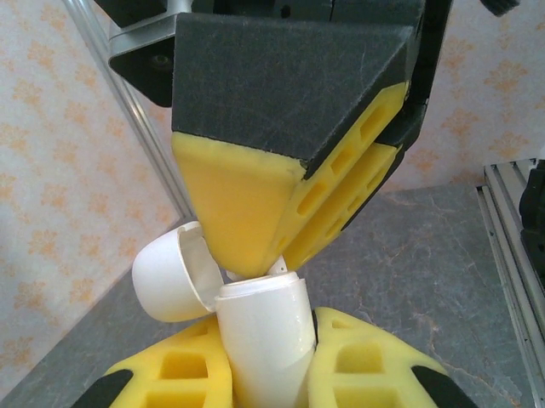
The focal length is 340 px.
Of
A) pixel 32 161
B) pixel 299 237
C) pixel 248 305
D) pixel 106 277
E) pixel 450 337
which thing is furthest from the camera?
pixel 106 277

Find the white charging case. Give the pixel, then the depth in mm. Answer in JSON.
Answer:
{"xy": [264, 339], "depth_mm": 65}

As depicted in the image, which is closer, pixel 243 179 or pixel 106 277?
pixel 243 179

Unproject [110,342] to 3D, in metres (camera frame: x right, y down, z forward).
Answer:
(-0.266, 0.231, 0.558)

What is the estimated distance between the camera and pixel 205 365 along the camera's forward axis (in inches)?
2.61

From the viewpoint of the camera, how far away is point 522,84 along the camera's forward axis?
0.549 m

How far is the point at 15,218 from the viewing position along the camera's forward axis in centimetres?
59.3

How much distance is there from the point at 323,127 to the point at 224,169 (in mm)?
23

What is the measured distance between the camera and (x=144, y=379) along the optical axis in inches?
2.34

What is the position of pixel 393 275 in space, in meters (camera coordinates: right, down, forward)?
(0.177, 0.100, 0.471)

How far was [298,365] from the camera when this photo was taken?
0.215 feet

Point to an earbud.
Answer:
(282, 268)

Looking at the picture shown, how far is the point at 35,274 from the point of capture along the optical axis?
60.8 cm

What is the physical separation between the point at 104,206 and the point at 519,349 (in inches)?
29.95

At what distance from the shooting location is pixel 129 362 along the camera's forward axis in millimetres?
65

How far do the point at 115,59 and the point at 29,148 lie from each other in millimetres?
626

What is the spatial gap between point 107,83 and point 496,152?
849 millimetres

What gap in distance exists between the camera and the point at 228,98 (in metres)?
0.074

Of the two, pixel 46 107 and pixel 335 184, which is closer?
pixel 335 184
